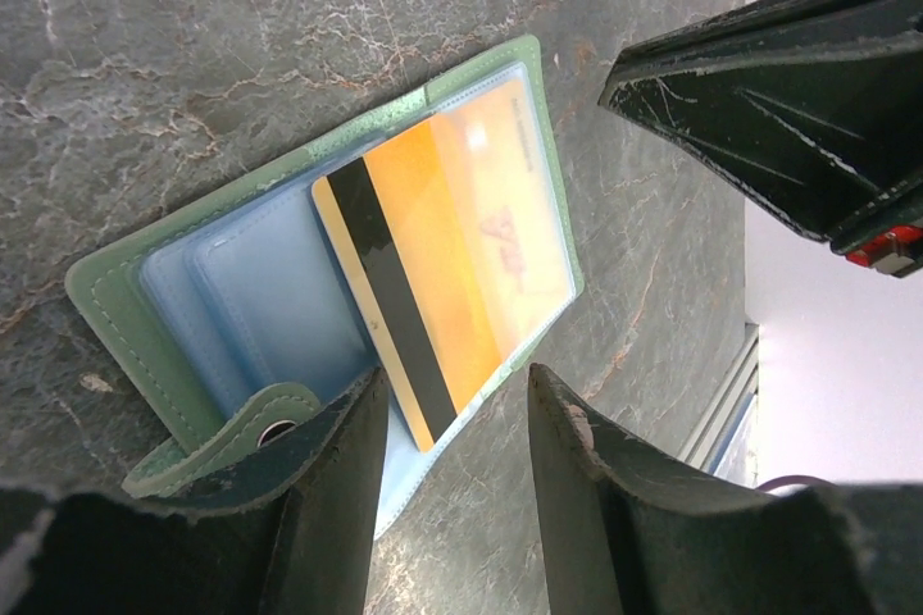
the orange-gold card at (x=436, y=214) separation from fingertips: 5 centimeters
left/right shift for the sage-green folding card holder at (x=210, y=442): 5 centimeters to the left
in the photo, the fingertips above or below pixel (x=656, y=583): above
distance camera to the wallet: 12 centimeters
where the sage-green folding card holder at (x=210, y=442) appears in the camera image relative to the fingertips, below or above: below
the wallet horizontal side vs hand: left
